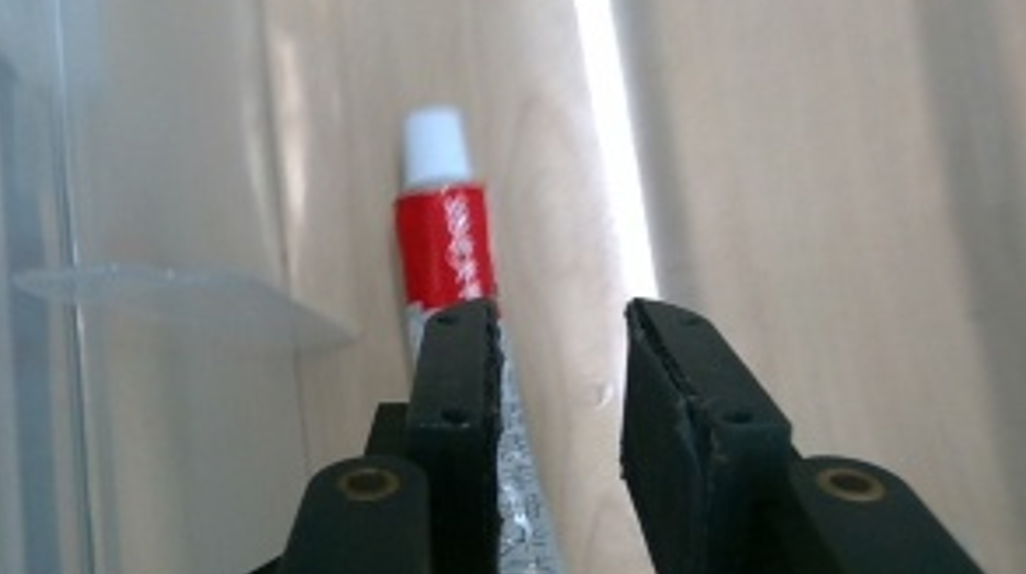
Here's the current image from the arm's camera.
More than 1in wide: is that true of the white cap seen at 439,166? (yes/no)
No.

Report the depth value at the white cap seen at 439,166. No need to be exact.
Roughly 7in.

